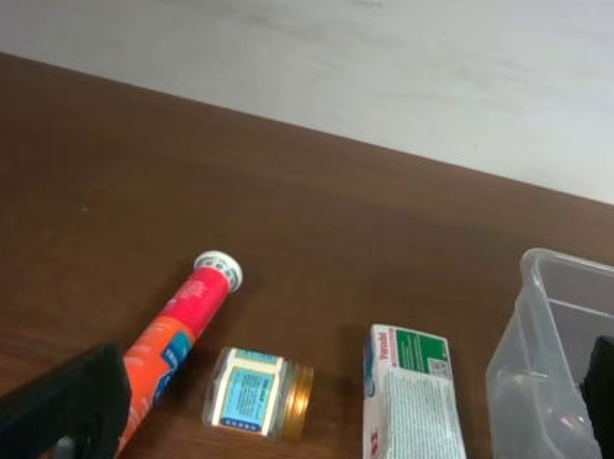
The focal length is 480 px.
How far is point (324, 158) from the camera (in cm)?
56.0
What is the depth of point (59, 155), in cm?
43.5
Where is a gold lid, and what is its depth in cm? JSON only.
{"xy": [299, 392], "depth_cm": 24.3}
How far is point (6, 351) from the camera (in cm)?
25.9
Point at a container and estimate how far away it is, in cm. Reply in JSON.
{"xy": [261, 383], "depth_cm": 23.9}
